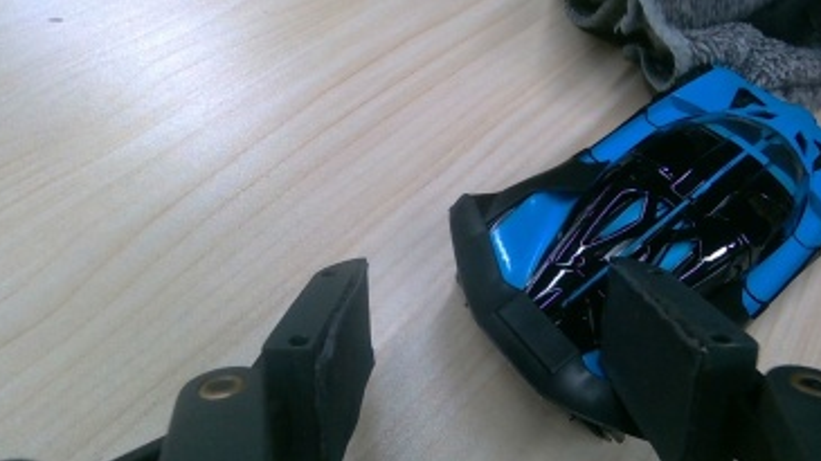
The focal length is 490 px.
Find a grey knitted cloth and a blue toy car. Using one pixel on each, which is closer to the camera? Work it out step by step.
Grey knitted cloth: pixel (819, 46), depth ≈ 19.4 cm
Blue toy car: pixel (716, 192), depth ≈ 13.3 cm
Compare the depths: 13.3 < 19.4
Closer to the camera: blue toy car
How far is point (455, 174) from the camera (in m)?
0.162
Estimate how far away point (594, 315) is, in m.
0.098
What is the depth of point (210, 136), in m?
0.159
